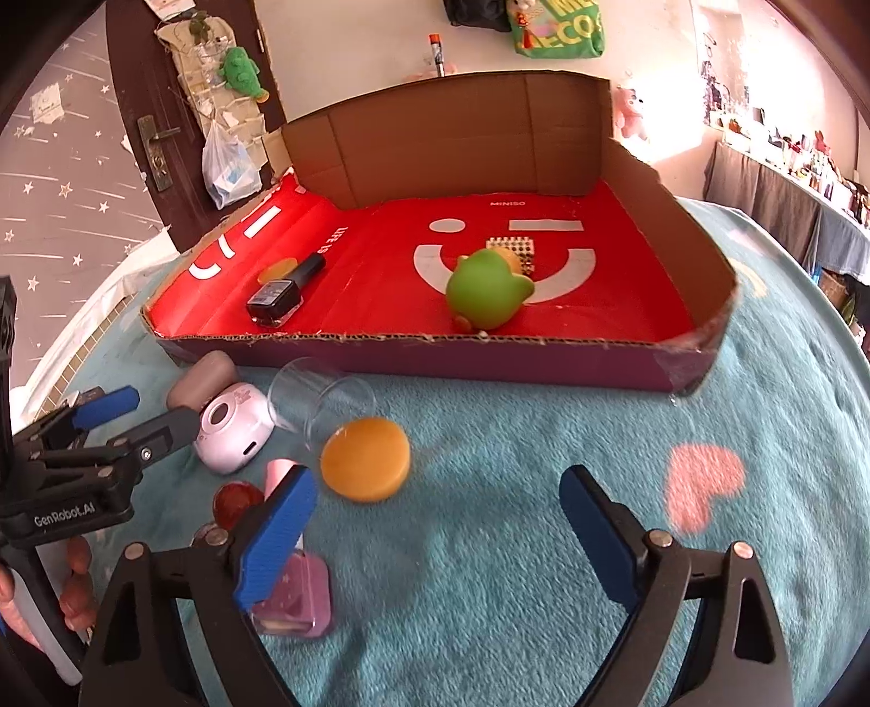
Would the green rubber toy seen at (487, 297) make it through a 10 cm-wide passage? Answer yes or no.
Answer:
yes
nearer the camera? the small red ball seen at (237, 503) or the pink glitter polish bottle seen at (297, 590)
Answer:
the pink glitter polish bottle
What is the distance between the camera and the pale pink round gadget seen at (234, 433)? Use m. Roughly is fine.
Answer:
0.14 m
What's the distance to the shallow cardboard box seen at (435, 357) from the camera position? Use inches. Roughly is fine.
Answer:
6 in
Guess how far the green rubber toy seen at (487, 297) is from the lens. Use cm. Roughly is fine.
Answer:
16 cm
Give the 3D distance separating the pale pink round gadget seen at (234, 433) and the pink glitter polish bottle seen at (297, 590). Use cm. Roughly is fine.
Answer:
8 cm
